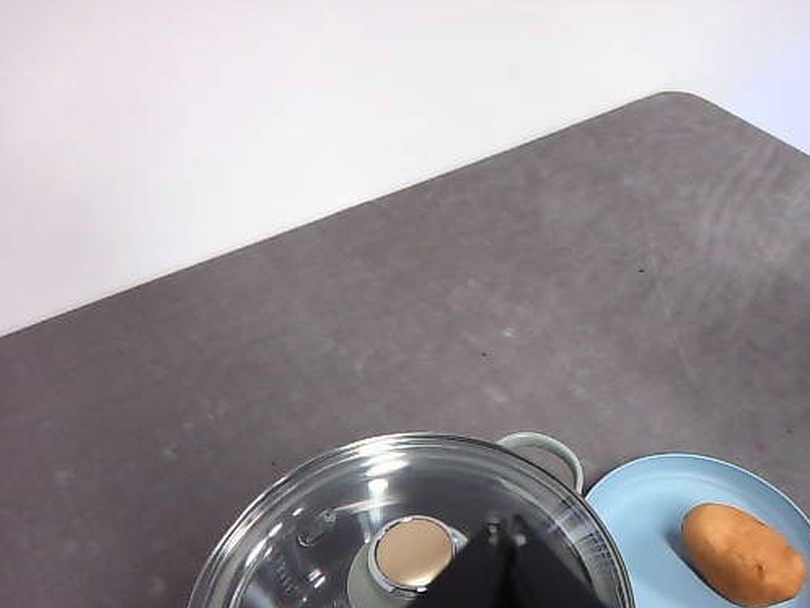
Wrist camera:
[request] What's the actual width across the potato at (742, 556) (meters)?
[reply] 0.059 meters
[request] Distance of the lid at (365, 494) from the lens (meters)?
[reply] 0.481 meters
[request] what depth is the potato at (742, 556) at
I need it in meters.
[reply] 0.533 meters
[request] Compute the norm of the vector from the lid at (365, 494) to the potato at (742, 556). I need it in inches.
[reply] 10.7 inches
